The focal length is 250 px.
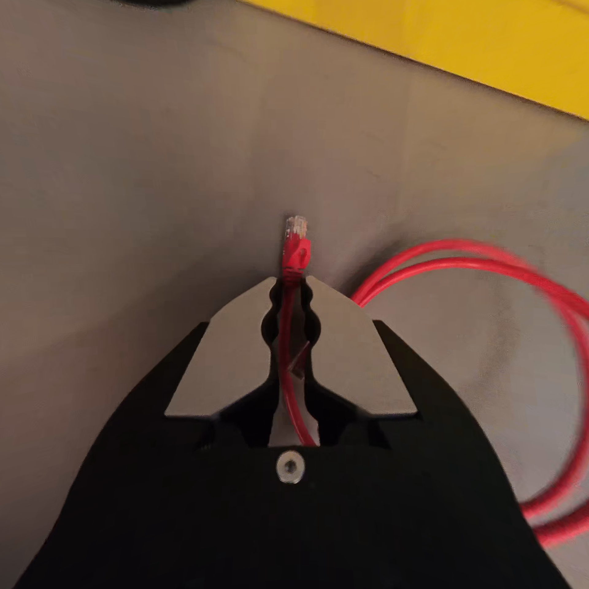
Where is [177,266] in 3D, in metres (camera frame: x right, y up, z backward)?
(-0.067, 0.016, -0.141)

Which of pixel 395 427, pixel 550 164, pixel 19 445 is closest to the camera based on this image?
pixel 395 427

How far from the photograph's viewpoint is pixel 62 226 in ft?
0.436

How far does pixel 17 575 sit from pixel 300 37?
0.335m

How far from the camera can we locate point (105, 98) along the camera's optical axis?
5.39 inches

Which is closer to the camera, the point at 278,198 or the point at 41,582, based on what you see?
the point at 41,582

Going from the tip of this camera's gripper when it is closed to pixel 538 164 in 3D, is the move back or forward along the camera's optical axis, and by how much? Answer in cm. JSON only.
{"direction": "forward", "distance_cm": 2.8}

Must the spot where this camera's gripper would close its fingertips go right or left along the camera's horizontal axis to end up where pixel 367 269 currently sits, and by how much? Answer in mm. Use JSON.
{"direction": "right", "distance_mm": 48}

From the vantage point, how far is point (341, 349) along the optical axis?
8.3 cm

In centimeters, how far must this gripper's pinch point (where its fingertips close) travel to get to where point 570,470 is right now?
22.6

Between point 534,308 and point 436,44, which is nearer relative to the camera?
point 436,44

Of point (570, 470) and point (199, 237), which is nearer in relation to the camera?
point (199, 237)

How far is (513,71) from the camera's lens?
0.151 m

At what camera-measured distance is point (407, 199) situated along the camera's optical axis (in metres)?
0.160

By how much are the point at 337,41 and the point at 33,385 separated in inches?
10.44

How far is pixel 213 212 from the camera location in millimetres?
144

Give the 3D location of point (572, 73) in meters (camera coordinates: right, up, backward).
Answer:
(0.163, 0.130, -0.145)

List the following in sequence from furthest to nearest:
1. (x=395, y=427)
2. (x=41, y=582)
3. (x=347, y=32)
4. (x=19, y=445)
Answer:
(x=347, y=32) > (x=19, y=445) > (x=395, y=427) > (x=41, y=582)

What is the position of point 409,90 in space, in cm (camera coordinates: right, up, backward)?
(7.5, 13.3, -16.2)

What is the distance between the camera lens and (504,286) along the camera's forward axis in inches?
6.59

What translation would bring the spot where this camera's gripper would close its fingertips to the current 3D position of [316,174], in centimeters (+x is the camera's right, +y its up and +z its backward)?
(1.5, 6.7, -0.8)

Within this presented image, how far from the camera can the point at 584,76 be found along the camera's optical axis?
0.145 m

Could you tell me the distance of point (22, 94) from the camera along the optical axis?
5.17 inches

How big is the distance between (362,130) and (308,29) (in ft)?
0.227

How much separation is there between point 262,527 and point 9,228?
184 mm

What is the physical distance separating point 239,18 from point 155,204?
12.3cm
